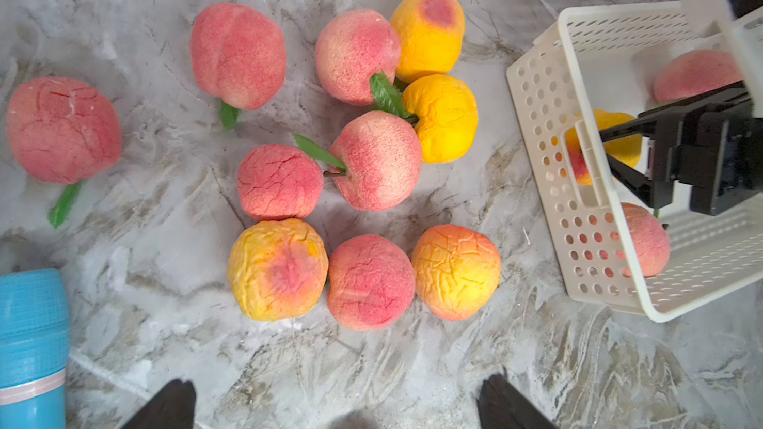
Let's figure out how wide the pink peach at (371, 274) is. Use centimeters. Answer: Approximately 6.0 cm
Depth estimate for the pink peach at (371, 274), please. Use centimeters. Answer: Approximately 23.8 cm
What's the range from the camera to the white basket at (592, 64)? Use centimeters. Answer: Approximately 40.9 cm
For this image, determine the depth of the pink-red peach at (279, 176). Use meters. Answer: Approximately 0.240 m
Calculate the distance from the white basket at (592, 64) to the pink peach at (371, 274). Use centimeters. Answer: Approximately 38.0 cm
